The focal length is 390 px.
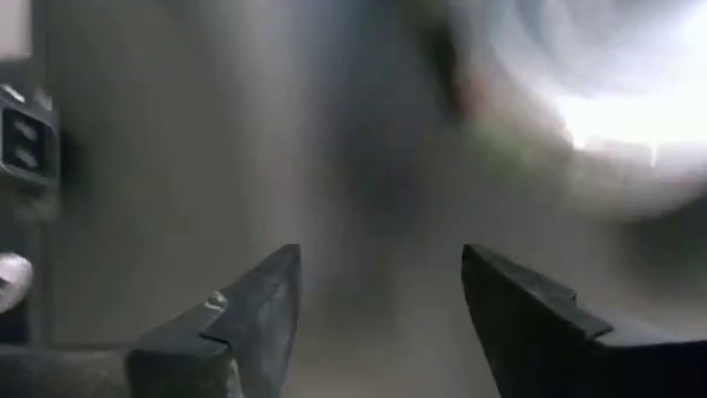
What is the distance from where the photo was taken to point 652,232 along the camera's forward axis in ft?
0.93

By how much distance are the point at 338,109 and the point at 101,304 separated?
20.2 centimetres

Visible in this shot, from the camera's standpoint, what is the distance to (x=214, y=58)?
283mm

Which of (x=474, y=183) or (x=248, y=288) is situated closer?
(x=248, y=288)

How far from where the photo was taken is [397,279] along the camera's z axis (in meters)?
0.26

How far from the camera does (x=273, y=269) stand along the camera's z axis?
0.286ft

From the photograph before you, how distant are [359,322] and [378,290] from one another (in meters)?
0.02

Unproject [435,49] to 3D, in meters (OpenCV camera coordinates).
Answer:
(0.063, -0.115, 0.298)

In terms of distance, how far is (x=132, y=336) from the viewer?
0.24m

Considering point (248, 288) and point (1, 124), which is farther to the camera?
point (1, 124)

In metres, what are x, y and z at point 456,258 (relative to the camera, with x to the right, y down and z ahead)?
(0.071, 0.041, 0.267)

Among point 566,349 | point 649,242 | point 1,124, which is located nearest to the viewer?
point 566,349

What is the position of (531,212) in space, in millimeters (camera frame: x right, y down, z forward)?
(128, 9, 278)

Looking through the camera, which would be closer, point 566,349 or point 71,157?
point 566,349

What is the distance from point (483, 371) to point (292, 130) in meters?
0.21

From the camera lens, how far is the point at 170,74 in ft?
0.91

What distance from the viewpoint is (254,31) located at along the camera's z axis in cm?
29.0

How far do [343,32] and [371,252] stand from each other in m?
0.17

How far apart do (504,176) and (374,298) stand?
5.08 inches

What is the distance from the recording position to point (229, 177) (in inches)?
10.44

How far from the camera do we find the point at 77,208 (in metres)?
0.25

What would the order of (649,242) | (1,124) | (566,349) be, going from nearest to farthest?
(566,349) < (1,124) < (649,242)

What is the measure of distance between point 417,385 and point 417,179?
5.39 inches
